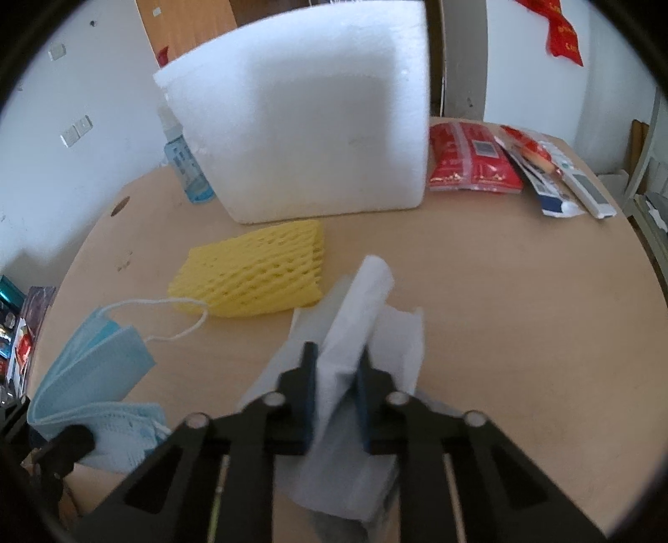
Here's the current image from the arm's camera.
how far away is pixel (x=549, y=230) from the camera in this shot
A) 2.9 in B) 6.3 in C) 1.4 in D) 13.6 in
B) 6.3 in
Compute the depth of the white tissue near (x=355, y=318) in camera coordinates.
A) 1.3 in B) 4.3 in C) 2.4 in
B) 4.3 in
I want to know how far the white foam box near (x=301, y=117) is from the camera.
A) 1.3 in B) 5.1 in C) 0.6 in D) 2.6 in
B) 5.1 in
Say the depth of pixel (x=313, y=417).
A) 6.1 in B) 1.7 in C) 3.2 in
C) 3.2 in
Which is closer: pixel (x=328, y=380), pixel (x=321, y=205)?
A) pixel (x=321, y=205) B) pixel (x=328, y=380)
B) pixel (x=328, y=380)
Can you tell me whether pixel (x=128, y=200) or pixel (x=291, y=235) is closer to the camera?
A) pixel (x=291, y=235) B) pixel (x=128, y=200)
A) pixel (x=291, y=235)
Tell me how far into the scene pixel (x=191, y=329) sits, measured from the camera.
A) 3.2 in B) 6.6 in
B) 6.6 in
